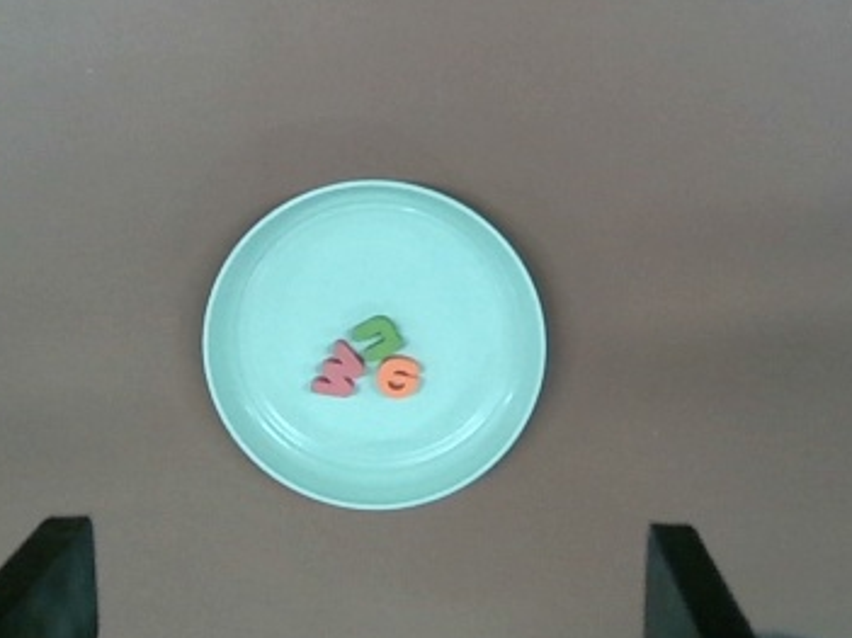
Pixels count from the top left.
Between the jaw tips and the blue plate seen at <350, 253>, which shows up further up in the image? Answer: the blue plate seen at <350, 253>
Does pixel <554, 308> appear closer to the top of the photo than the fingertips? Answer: yes
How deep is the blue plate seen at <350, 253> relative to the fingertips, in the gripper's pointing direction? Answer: ~39.0 centimeters
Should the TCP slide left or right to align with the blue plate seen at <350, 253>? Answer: left
